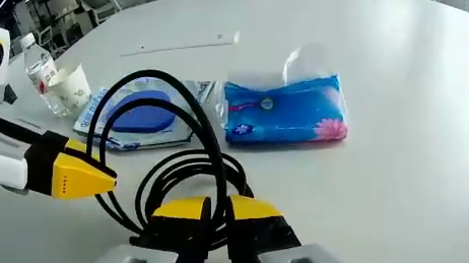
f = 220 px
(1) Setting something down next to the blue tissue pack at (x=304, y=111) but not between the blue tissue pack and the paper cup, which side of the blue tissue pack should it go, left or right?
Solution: right
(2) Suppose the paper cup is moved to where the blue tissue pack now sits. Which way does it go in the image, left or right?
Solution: right
